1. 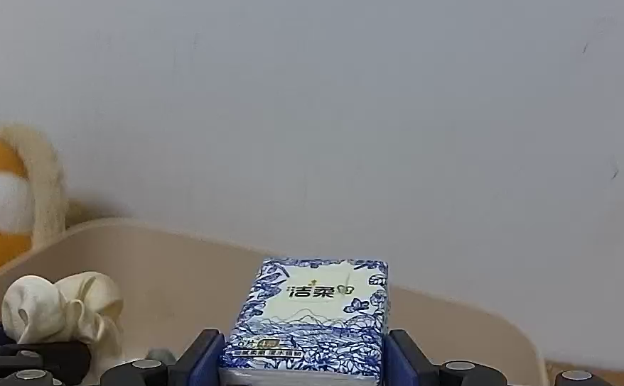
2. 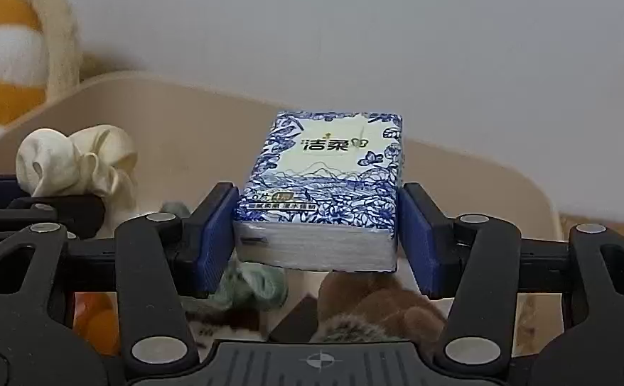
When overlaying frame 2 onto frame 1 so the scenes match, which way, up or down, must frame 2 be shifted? Down.
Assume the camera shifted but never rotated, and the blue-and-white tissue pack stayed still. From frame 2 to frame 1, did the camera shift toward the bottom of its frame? No.
